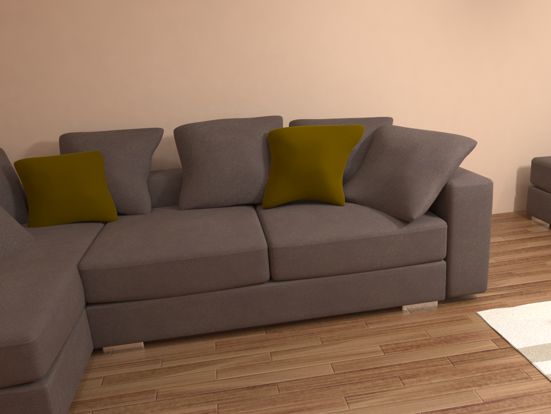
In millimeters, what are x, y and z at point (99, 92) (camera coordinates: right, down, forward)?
(-1324, -857, 3595)

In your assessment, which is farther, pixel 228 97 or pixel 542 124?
pixel 542 124

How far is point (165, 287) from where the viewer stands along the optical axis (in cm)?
254

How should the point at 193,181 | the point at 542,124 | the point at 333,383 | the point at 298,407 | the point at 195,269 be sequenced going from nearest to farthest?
the point at 298,407 < the point at 333,383 < the point at 195,269 < the point at 193,181 < the point at 542,124

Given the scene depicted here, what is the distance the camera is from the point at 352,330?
268cm

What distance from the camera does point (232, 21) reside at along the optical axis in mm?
3582

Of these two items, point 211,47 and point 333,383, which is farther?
point 211,47

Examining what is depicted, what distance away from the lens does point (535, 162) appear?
3.94 m

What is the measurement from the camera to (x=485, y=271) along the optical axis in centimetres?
280

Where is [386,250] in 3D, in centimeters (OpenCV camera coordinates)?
(62, 24, 266)

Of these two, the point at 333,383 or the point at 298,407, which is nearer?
the point at 298,407

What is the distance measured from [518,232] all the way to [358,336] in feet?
6.72

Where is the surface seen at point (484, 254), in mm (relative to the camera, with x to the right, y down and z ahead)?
(1209, 276, 2766)

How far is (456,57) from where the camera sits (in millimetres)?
3891

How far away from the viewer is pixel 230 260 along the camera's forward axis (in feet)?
8.36

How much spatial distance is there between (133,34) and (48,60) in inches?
25.2

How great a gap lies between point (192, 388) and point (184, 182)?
4.71 feet

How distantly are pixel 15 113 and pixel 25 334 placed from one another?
2284 millimetres

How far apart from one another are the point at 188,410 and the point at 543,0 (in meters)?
4.02

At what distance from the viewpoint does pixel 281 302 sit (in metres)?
2.67

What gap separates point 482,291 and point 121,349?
83.3 inches

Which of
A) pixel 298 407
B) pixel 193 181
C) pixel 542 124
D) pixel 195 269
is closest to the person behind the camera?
pixel 298 407

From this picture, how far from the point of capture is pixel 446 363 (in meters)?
2.34
